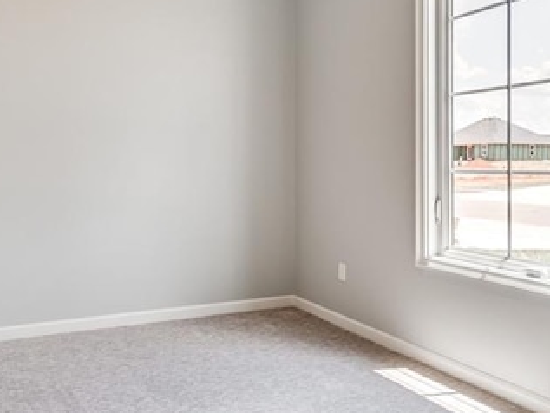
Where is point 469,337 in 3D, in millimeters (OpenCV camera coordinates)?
(982, 661, 3189)

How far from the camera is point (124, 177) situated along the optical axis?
3983 millimetres

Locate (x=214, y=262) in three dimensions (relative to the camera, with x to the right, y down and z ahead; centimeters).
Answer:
(-47, 41, 439)

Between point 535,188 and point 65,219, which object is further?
point 65,219

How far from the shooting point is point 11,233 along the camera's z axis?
11.9 ft

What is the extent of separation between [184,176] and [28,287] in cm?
132

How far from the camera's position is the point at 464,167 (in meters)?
3.32

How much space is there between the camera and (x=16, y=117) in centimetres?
356

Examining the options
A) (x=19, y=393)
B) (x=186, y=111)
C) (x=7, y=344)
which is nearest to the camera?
(x=19, y=393)

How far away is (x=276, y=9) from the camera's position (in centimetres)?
451

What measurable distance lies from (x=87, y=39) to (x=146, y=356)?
211 centimetres

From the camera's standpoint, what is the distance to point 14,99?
355 cm

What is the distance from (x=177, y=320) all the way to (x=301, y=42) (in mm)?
2312

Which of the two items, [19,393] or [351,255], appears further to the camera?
[351,255]

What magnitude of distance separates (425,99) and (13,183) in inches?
102

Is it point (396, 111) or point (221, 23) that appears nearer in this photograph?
point (396, 111)

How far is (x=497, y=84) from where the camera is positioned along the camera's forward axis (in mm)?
3078

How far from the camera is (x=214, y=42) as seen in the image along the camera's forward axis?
4270 mm

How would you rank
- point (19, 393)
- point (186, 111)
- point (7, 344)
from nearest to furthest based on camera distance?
point (19, 393) → point (7, 344) → point (186, 111)

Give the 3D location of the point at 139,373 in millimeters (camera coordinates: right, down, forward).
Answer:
(-737, 896, 3152)

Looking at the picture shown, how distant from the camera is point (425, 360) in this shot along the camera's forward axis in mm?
3443

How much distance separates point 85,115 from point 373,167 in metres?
1.94

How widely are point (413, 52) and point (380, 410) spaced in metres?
1.96
